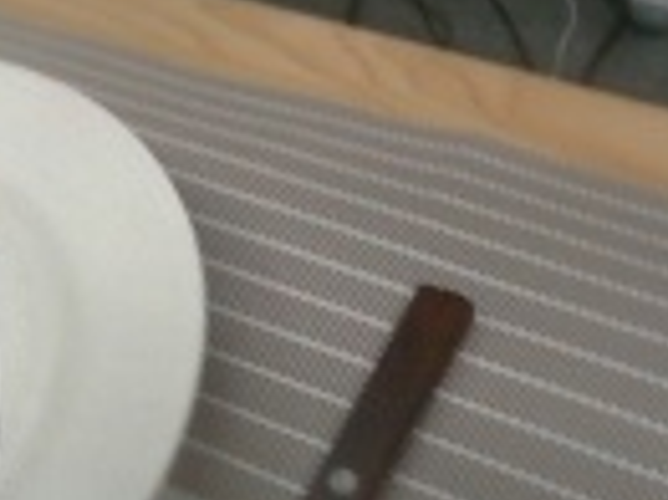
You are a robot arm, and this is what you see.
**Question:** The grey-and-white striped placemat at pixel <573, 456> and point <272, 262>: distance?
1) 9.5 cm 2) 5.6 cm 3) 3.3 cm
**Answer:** 1)

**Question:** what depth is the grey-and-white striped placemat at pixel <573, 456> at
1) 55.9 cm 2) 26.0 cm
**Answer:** 2)

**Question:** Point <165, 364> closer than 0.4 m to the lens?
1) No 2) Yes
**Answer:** 2)

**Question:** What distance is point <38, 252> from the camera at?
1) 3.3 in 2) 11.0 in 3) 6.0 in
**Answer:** 2)

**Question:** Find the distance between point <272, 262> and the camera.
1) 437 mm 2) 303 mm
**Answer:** 2)

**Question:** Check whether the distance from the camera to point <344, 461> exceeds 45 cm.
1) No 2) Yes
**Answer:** 1)

